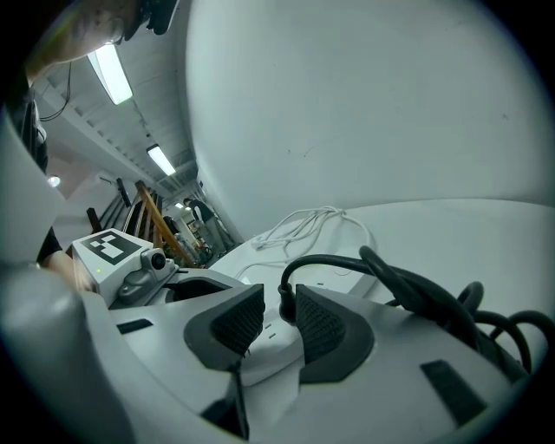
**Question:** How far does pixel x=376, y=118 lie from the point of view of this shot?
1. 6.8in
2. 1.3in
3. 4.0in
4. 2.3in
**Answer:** 1. 6.8in

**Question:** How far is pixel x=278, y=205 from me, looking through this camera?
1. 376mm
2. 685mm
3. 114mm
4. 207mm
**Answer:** 2. 685mm

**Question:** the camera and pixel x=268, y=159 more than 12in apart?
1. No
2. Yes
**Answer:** 2. Yes

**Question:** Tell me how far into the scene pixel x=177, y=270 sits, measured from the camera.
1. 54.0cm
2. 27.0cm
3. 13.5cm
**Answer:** 3. 13.5cm

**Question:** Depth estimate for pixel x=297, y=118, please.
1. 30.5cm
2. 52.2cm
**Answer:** 1. 30.5cm

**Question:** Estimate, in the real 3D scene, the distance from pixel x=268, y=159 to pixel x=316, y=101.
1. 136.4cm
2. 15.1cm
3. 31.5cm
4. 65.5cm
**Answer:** 3. 31.5cm

